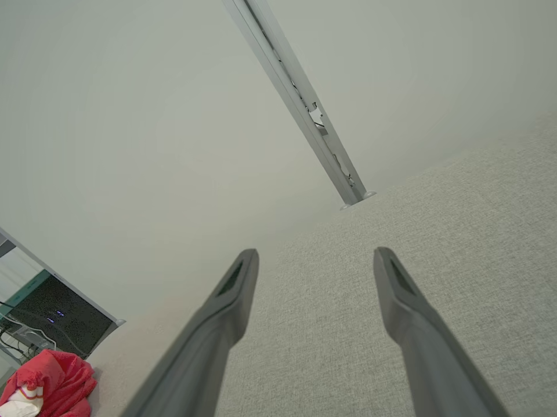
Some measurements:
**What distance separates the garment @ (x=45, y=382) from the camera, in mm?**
388 millimeters

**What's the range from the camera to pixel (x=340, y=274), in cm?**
31.6 centimeters

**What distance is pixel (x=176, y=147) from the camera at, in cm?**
78.5 centimeters

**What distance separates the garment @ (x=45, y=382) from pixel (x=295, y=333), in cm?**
36.1 centimeters

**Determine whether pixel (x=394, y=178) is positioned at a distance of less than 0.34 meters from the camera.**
No

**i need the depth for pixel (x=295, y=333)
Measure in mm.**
282 millimeters

